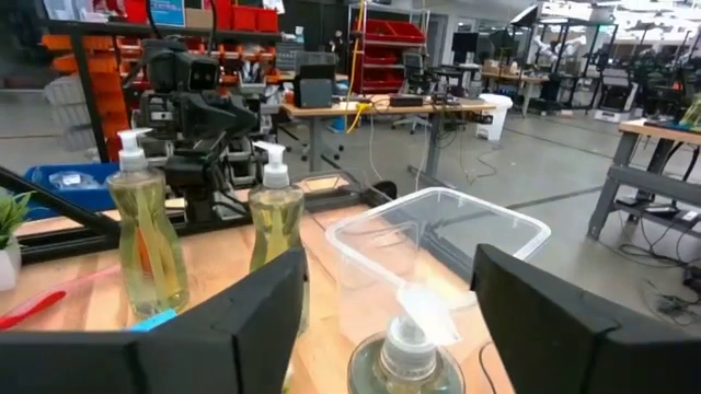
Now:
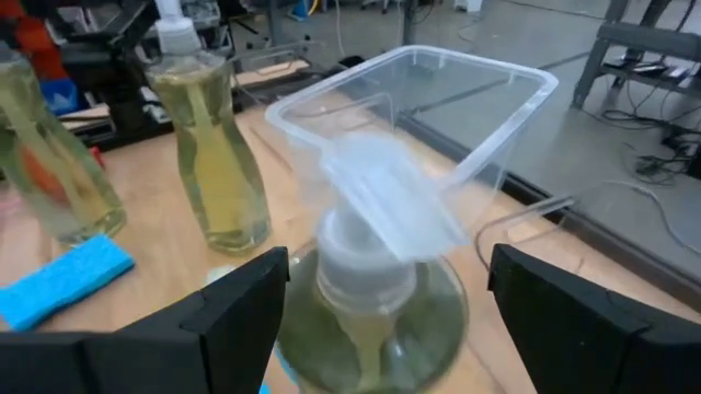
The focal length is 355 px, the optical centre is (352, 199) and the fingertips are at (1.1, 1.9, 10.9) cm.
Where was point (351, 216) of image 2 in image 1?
[407, 322]
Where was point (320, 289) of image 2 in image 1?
[381, 361]
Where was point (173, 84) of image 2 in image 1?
[264, 206]
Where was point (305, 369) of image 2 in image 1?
out of view
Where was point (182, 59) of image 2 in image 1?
[275, 192]
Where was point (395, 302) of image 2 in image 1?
[423, 375]
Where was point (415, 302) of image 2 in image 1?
[434, 377]
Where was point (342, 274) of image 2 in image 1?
[397, 354]
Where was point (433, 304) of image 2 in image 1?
[442, 379]
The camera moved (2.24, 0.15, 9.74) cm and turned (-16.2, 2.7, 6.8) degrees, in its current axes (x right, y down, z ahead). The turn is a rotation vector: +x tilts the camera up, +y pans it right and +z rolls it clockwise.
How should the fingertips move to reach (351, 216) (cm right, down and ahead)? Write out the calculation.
Same point in image 1: (407, 322)
Lens distortion: small
Corrected for the turn = (407, 322) rotated by (16.2, -2.7, -6.8) degrees = (395, 211)
Shift in x = 395 − 351 = 44 px
Pixels from centre = 395 − 352 = 43 px
Depth = (focal length × move right − pixels from centre × move ahead) ÷ shift = (355 × 2.24 − 43 × 9.74) ÷ 44 = (795.2 − 418.82) ÷ 44 = 376.38 ÷ 44 = 8.6 cm
Right of the camera = (x − centre x) × depth ÷ focal length = (351 − 352) × 8.6 ÷ 355 = 0.0 cm
Down from the camera = (y − centre y) × depth ÷ focal length = (216 − 199) × 8.6 ÷ 355 = 0.4 cm
From the fingertips = (right, down, depth) − fingertips = (0.0, 0.4, 8.6) − (1.1, 1.9, 10.9) = (-1.1, -1.5, -2.3) cm
Would closing now pinch that exact spot? no
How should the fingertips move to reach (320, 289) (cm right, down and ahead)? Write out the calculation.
Same point in image 1: (381, 361)
Lens distortion: small
Corrected for the turn = (381, 361) rotated by (16.2, -2.7, -6.8) degrees = (374, 248)
Shift in x = 374 − 320 = 54 px
Pixels from centre = 374 − 352 = 22 px
Depth = (focal length × move right − pixels from centre × move ahead) ÷ shift = (355 × 2.24 − 22 × 9.74) ÷ 54 = (795.2 − 214.28) ÷ 54 = 580.92 ÷ 54 = 10.8 cm
Right of the camera = (x − centre x) × depth ÷ focal length = (320 − 352) × 10.8 ÷ 355 = -1.0 cm
Down from the camera = (y − centre y) × depth ÷ focal length = (289 − 199) × 10.8 ÷ 355 = 2.7 cm
From the fingertips = (right, down, depth) − fingertips = (-1.0, 2.7, 10.8) − (1.1, 1.9, 10.9) = (-2.1, 0.8, -0.1) cm
Would closing now pinch that exact spot? maybe
